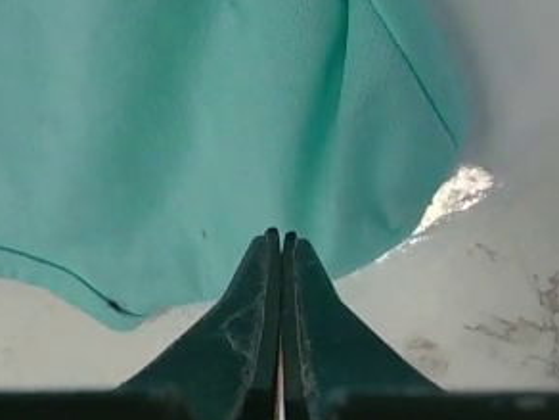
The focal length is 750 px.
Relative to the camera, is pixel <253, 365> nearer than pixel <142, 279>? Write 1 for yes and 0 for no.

1

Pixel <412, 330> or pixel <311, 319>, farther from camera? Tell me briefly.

It's pixel <412, 330>.

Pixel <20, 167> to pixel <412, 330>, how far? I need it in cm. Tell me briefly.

Roughly 11.8 cm in a straight line.

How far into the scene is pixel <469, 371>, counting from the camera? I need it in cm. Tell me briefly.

It's about 19.5 cm away.

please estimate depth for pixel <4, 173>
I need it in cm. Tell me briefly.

21.9 cm.

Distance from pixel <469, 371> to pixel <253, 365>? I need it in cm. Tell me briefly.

It's about 12.3 cm.

